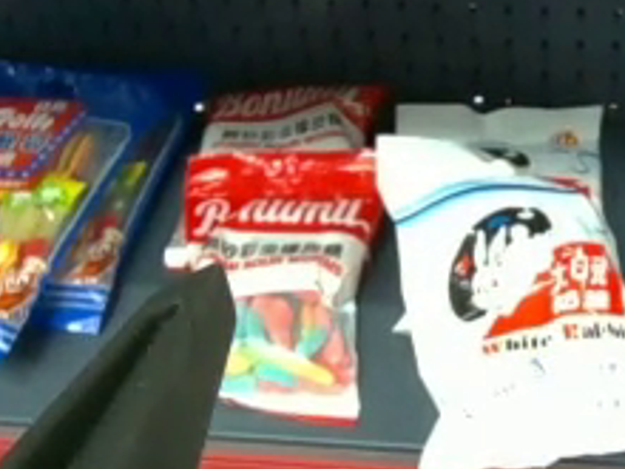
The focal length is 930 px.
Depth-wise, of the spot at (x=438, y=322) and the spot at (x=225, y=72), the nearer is the spot at (x=438, y=322).
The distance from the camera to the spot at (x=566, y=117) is 63.2 centimeters.
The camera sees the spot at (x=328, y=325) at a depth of 53.9 centimeters.
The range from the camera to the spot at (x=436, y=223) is 51.7 centimeters.
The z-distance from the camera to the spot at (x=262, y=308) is 54.5 centimeters.
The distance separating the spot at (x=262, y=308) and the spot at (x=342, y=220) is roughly 7.3 centimeters.
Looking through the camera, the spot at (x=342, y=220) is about 57.4 centimeters away.
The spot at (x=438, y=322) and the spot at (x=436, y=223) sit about 5.4 centimeters from each other.
